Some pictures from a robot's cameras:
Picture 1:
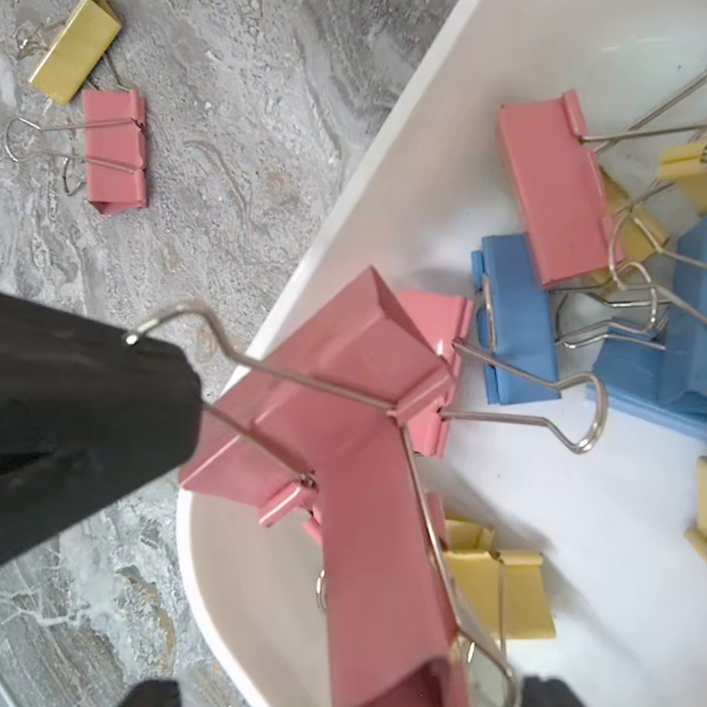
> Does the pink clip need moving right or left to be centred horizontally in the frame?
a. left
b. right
a
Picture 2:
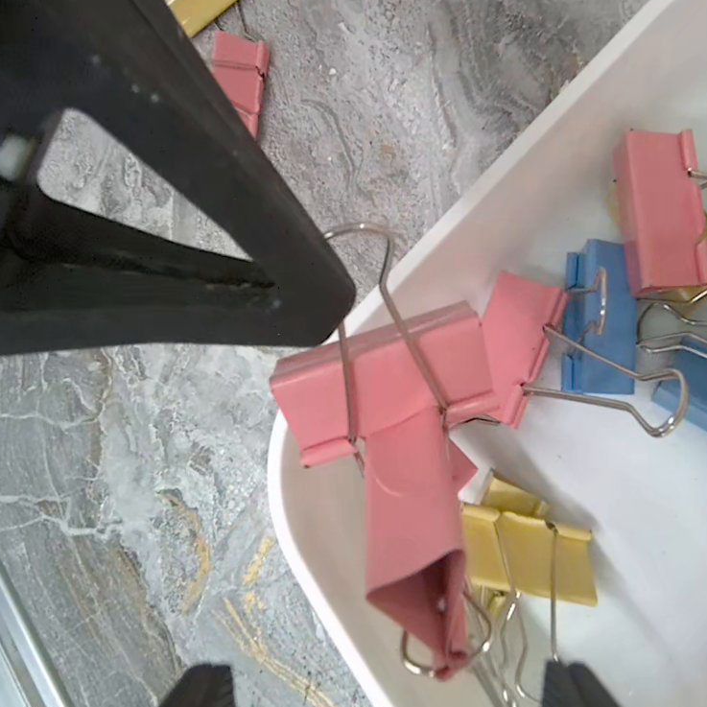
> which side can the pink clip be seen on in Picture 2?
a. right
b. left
a
